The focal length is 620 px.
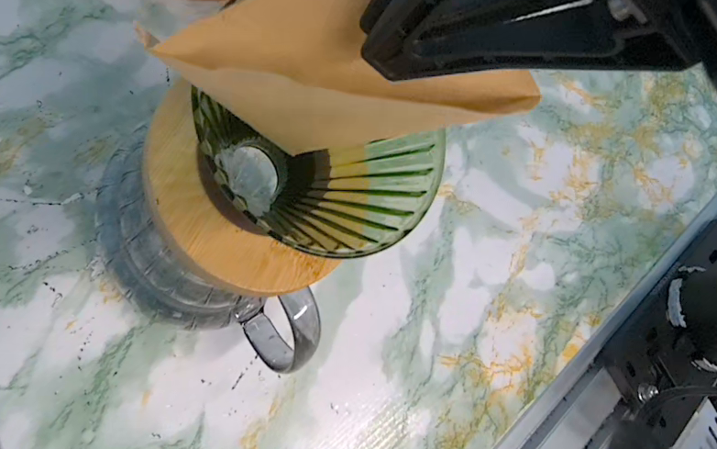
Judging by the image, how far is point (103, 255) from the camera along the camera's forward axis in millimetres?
319

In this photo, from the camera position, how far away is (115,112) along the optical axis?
0.336 m

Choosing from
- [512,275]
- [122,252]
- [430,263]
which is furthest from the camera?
[512,275]

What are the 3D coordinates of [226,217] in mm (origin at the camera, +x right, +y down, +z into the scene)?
(-52, -5, 243)

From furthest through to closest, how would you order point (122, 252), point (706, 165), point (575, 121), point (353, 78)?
point (706, 165), point (575, 121), point (122, 252), point (353, 78)

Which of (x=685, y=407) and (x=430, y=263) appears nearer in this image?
(x=430, y=263)

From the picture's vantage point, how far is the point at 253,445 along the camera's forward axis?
1.121 ft

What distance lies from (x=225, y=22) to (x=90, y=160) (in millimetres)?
183

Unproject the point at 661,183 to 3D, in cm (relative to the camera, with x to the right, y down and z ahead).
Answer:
(25.5, -3.9, 55.7)

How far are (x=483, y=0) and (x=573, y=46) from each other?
32 millimetres

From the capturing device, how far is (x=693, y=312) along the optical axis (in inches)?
19.37

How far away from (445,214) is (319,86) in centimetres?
26.2

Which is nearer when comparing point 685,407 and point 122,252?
point 122,252

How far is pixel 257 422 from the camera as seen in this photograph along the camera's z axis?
0.346 metres

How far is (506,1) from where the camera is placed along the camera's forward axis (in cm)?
16.8

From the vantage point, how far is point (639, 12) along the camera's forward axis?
12.9 centimetres

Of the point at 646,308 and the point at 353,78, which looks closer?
the point at 353,78

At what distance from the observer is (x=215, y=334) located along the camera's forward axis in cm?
34.2

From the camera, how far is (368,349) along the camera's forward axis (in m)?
0.387

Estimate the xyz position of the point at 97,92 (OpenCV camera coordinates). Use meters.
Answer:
(-0.149, -0.072, 0.333)

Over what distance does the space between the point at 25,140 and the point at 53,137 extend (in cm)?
1.4

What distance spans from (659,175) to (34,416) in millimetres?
500

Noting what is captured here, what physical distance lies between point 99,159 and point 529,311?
11.75 inches
